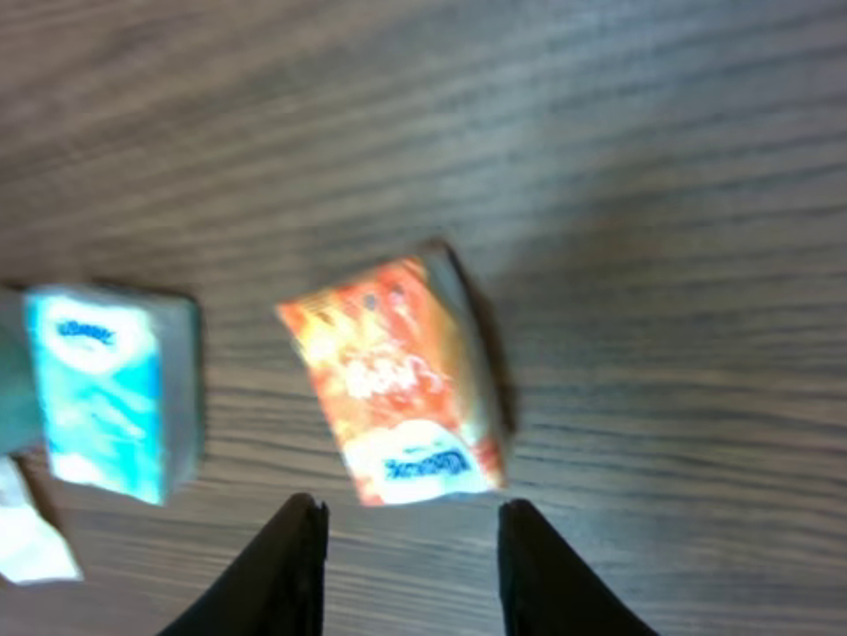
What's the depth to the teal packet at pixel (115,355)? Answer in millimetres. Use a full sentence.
In camera coordinates, the teal packet at pixel (115,355) has a depth of 193 millimetres.
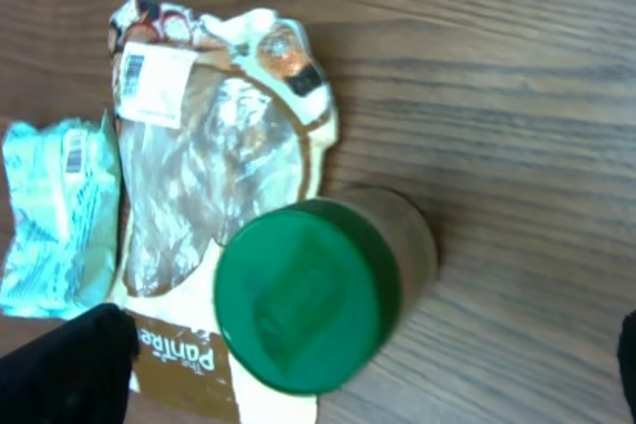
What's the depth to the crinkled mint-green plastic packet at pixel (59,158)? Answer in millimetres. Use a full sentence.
In camera coordinates, the crinkled mint-green plastic packet at pixel (59,158) has a depth of 292 millimetres.
